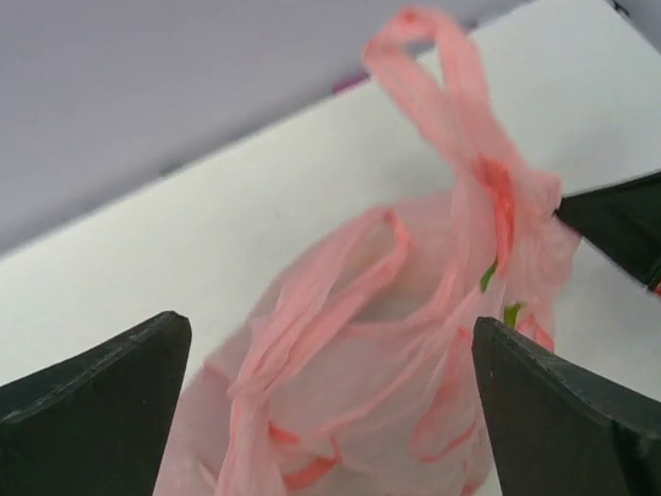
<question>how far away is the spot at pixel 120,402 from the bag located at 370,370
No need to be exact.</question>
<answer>17 centimeters</answer>
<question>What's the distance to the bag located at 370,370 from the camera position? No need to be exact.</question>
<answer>26 centimeters</answer>
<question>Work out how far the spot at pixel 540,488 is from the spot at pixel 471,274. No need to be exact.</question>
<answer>20 centimeters</answer>
